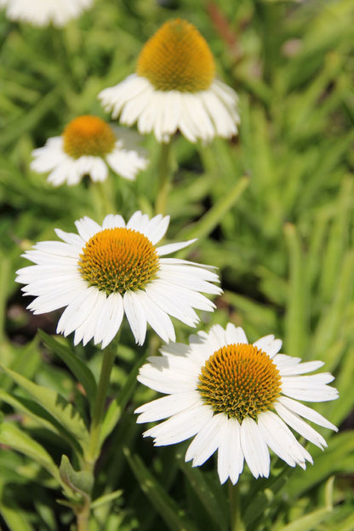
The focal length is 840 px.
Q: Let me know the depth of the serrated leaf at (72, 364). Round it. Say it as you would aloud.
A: fifteen inches
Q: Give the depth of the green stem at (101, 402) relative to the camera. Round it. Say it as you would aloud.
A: fifteen inches
